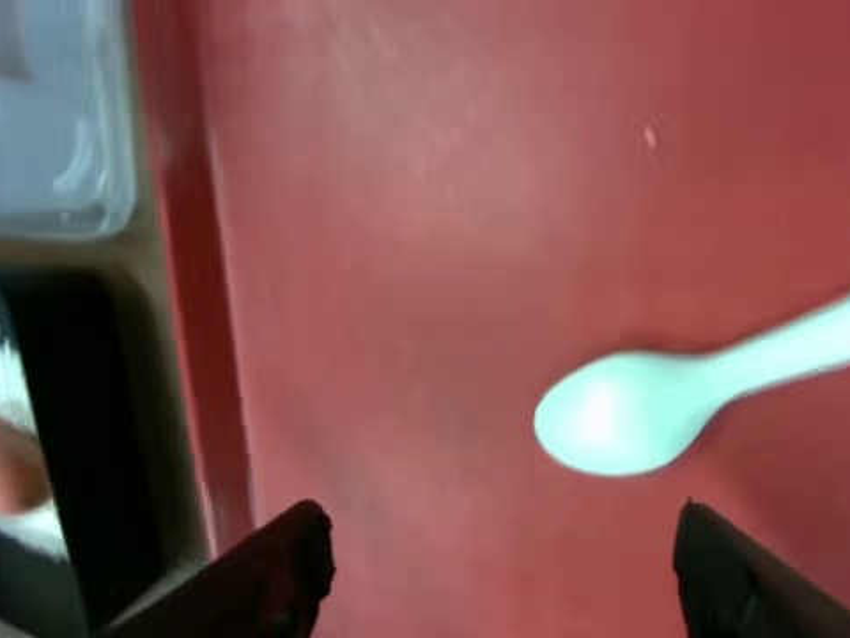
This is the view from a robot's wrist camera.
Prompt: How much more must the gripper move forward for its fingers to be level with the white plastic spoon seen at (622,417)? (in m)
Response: 0.062 metres

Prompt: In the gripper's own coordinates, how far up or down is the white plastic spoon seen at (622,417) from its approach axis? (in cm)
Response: 2.1 centimetres down

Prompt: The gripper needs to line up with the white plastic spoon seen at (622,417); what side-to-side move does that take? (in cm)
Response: 3.3 centimetres to the right

